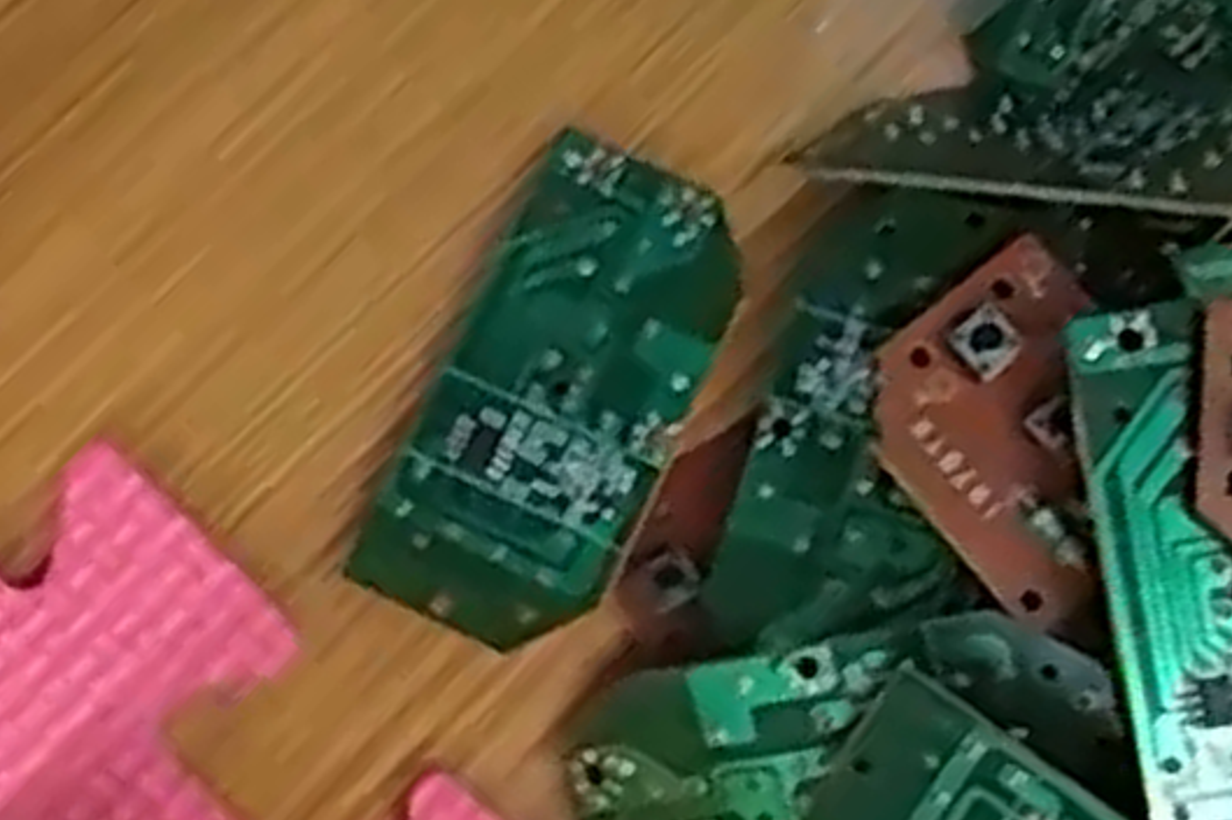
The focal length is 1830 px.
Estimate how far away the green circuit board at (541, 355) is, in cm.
21.5
